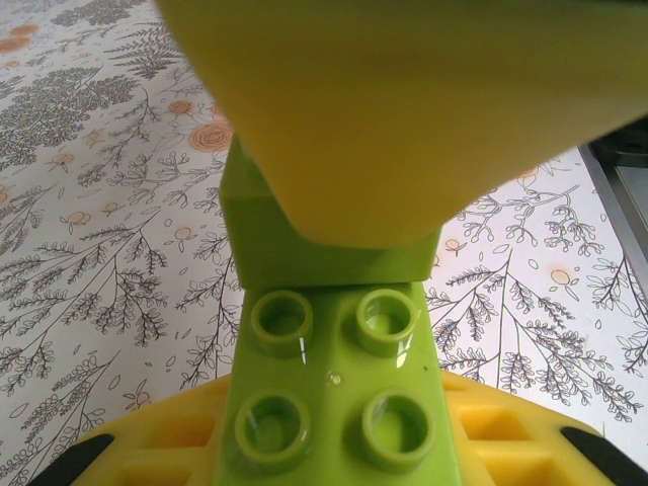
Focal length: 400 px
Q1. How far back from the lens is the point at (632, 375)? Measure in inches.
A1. 6.5 in.

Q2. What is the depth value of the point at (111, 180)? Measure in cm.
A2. 25.6 cm.

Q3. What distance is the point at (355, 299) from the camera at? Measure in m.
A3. 0.066 m.

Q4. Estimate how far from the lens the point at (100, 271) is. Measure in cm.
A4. 20.6 cm.

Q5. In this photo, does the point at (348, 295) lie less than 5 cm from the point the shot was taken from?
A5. No.

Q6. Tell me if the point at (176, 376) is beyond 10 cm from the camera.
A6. Yes.

